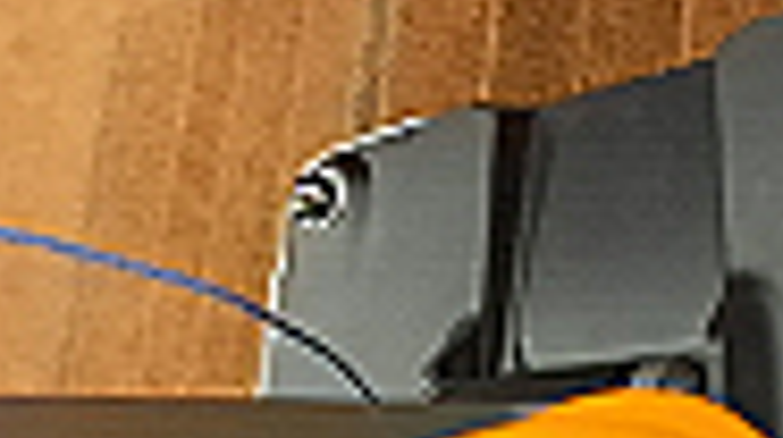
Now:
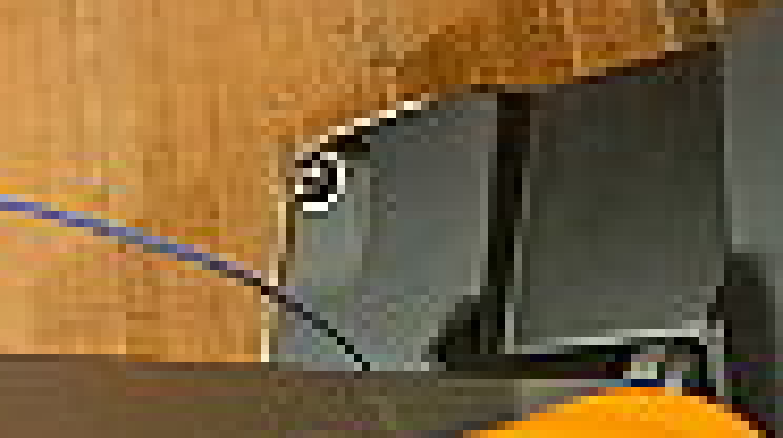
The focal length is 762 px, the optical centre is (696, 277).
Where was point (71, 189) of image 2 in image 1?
out of view
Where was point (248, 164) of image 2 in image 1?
out of view
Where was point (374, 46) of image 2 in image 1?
out of view
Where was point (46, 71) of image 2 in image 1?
out of view
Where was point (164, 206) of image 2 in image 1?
out of view
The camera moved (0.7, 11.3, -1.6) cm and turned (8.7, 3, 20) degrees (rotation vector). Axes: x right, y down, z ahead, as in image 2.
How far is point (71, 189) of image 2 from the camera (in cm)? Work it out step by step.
Same point in image 1: out of view, so can't triangulate
Depth by eye: about 129.6 cm
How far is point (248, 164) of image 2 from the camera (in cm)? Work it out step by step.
Same point in image 1: out of view, so can't triangulate
Depth by eye: about 112.3 cm
